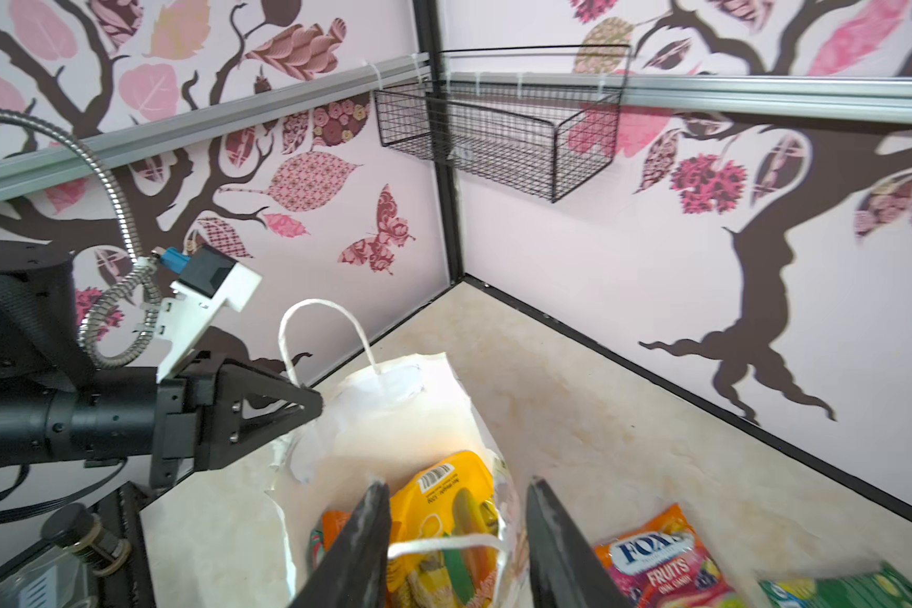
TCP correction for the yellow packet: left by 18 millimeters and down by 285 millimeters
